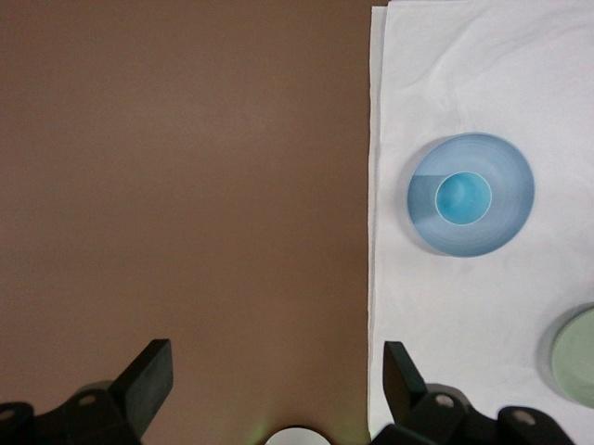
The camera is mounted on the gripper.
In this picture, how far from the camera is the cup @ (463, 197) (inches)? approximately 22.6 inches
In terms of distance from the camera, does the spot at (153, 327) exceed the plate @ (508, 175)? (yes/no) yes
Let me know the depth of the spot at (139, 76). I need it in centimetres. approximately 57.8 centimetres
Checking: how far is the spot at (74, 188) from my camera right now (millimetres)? approximately 621 millimetres
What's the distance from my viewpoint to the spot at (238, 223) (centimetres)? approximately 61.5 centimetres
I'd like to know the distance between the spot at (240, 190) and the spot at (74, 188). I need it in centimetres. approximately 29.3 centimetres
